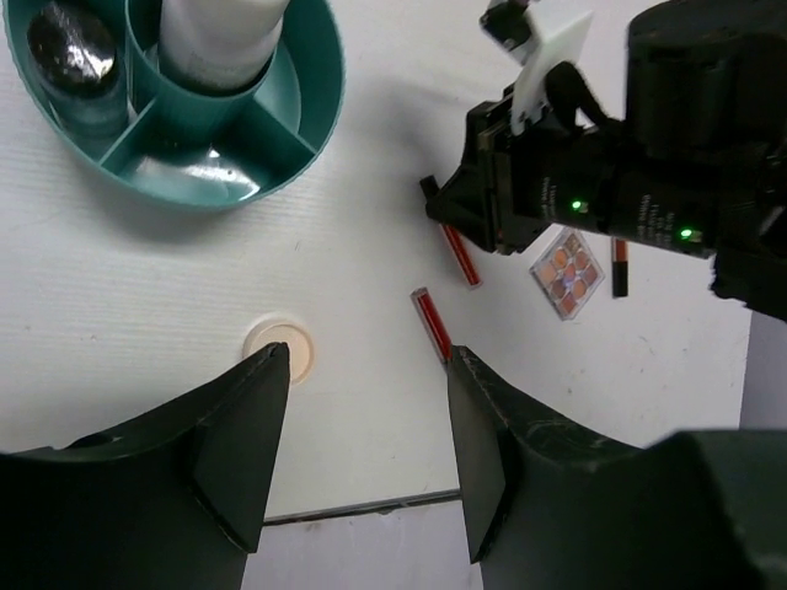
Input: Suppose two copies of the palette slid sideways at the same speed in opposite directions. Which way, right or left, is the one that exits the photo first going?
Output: right
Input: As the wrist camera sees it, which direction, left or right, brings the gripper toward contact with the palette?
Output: right
